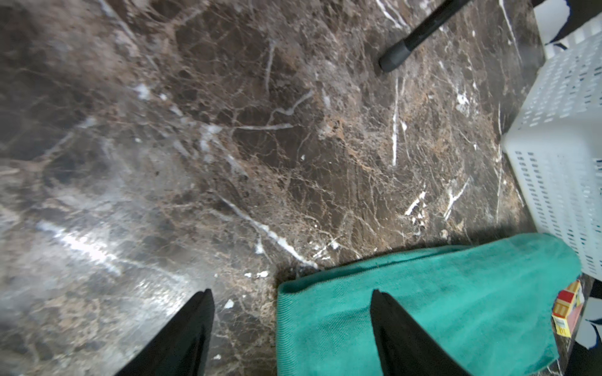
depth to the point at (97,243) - 12.3 cm
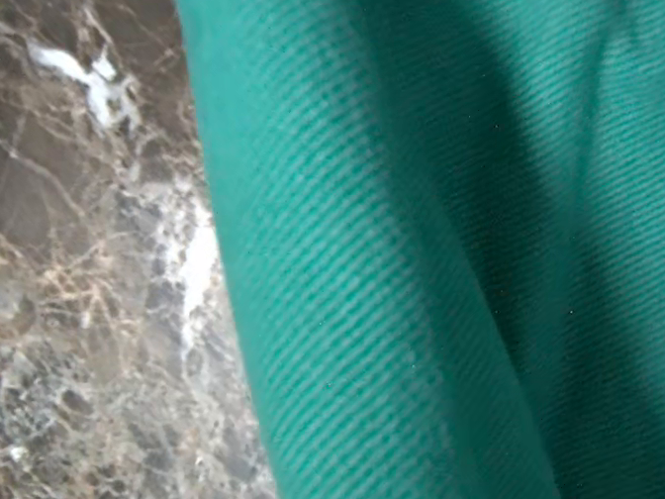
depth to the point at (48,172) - 17.2 cm
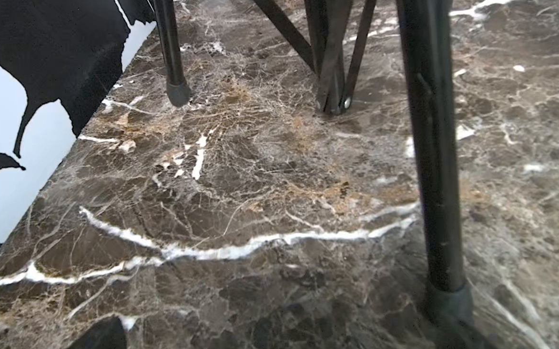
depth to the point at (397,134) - 21.0 cm
